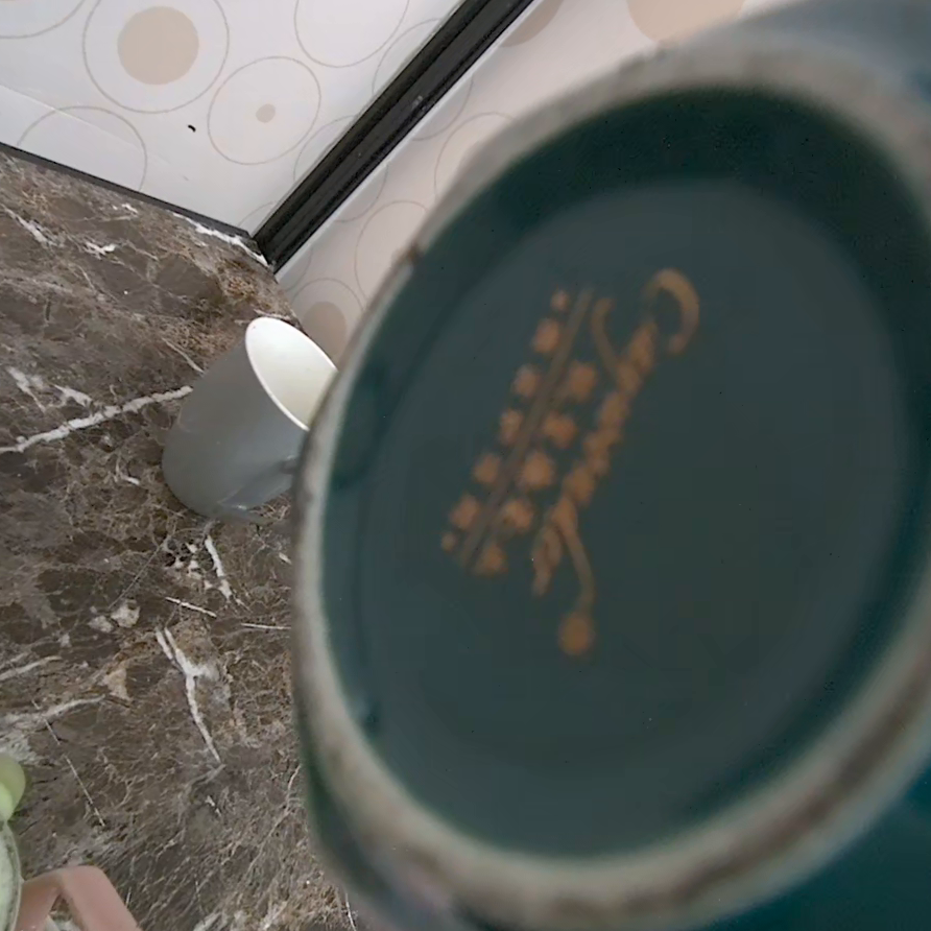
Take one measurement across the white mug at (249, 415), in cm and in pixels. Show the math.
Real size: about 11.7 cm
Edges: (203, 512), (293, 326)
Size in pixels = sqrt((293 - 203)^2 + (512 - 326)^2) = 207 px
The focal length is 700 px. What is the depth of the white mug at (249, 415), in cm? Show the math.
Depth = focal length * real size / size in pixels = 700 * 11.7 / 207 = 39.6 cm
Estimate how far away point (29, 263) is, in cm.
42.7
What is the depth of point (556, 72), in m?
0.62
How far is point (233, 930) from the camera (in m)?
0.31
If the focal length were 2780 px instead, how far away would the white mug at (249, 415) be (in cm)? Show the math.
Depth = focal length * real size / size in pixels = 2780 * 11.7 / 207 = 157.1 cm
